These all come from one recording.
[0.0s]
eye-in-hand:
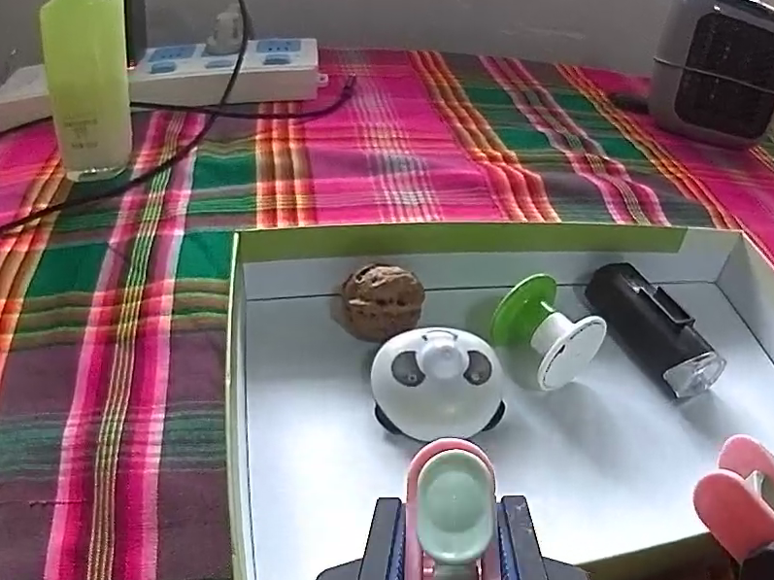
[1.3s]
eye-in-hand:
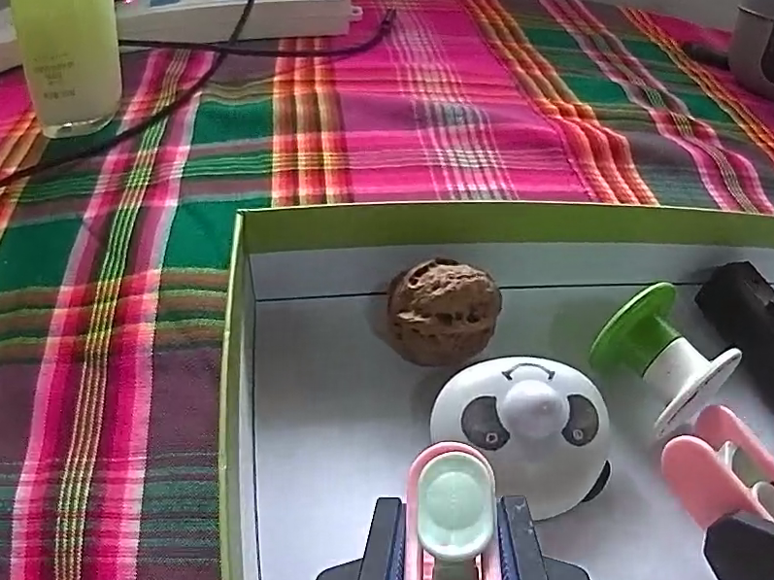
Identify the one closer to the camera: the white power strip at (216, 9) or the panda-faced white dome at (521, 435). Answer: The panda-faced white dome
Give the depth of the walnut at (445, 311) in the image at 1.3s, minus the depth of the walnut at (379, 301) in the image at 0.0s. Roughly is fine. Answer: -6 centimetres
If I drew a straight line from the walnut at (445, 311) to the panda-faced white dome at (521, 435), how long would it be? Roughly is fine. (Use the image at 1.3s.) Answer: 4 centimetres
